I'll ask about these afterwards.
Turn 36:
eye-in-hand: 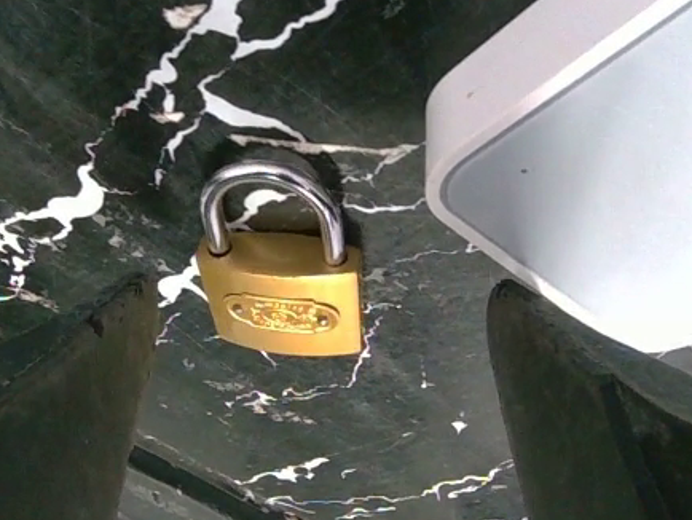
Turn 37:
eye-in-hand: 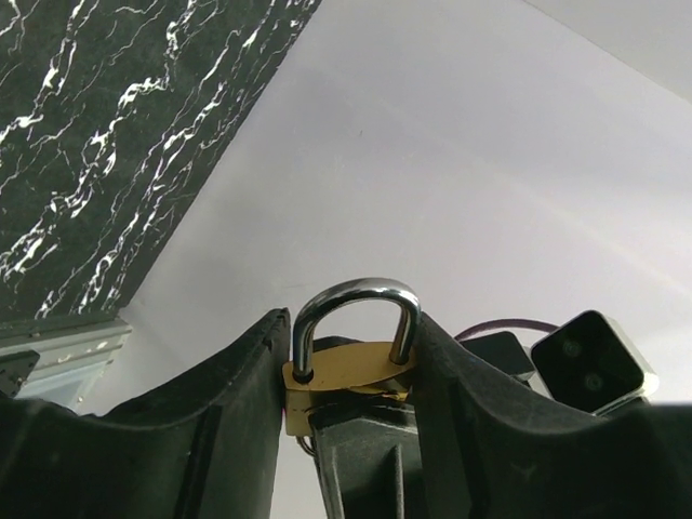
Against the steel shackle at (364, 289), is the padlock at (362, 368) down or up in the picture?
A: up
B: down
B: down
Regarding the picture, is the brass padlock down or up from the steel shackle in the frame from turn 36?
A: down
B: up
A: down
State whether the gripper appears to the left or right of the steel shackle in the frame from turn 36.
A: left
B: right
B: right
